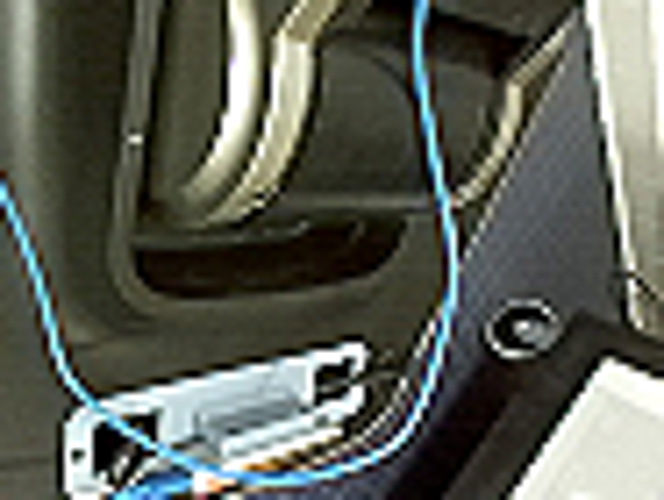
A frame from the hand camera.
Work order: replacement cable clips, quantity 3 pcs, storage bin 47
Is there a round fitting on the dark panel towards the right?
Yes, there is.
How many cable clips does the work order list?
The work order lists 3 pcs of cable clips.
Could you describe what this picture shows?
A blurry close-up shows a bright blue cable looping past dark moulded surfaces and a pale plate with dark openings, with cream-coloured curved parts above and a white, black-edged surface in the lower right corner.
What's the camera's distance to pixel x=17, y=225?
Around 24.9 centimetres.
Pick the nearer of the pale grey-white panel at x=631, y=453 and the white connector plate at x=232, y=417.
The white connector plate.
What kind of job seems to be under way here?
It looks like some wiring or cable work, though the photo doesn't show it clearly.
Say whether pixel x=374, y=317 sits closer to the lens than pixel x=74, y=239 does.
No.
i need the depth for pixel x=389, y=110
Around 26.7 centimetres.
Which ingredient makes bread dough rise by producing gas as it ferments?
Yeast
